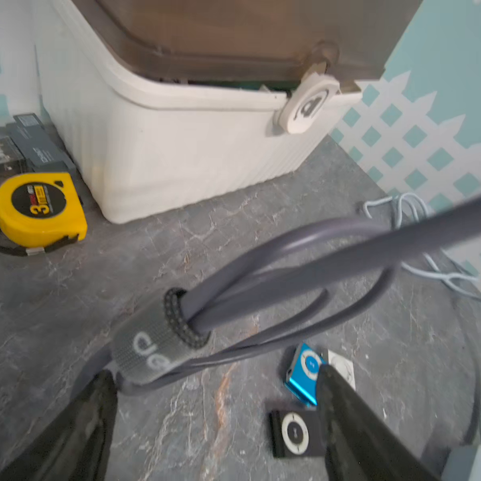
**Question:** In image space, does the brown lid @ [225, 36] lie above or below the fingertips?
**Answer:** Above.

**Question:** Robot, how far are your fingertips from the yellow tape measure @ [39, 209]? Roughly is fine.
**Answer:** 177 mm.

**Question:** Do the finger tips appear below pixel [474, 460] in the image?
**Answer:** No.

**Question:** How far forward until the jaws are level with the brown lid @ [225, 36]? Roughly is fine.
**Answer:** 122 mm.

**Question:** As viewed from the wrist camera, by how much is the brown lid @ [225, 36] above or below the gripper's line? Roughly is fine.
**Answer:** Up 112 mm.

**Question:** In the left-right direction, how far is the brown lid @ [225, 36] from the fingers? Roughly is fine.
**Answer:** Right 7 mm.

